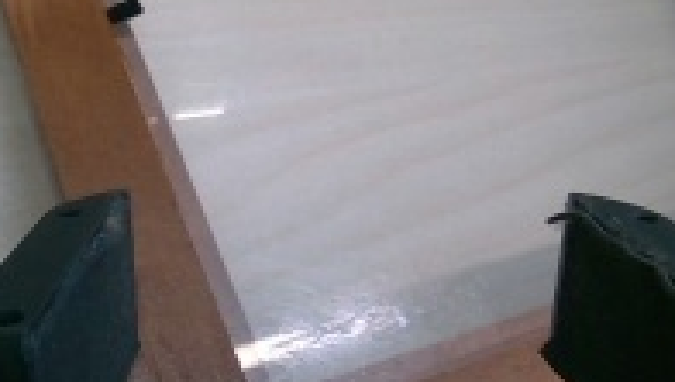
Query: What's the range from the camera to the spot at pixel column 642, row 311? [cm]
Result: Approximately 8.1 cm.
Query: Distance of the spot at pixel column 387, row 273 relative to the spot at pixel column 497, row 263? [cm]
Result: It comes to 3.4 cm.
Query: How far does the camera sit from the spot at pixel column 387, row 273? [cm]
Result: I'd estimate 18.0 cm.
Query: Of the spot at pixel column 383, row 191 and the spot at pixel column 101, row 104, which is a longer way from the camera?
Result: The spot at pixel column 383, row 191, I'd say.
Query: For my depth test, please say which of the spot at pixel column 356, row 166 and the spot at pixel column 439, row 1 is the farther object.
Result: The spot at pixel column 439, row 1 is the more distant one.
